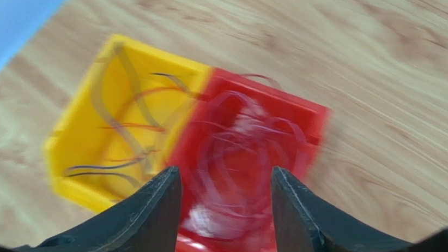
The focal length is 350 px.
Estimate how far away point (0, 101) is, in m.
0.46
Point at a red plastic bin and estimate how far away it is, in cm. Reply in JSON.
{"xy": [202, 250], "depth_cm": 32.5}
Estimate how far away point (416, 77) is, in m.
0.40
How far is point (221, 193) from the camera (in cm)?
38.1
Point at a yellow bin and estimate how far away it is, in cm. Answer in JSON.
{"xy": [122, 122], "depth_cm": 42.5}
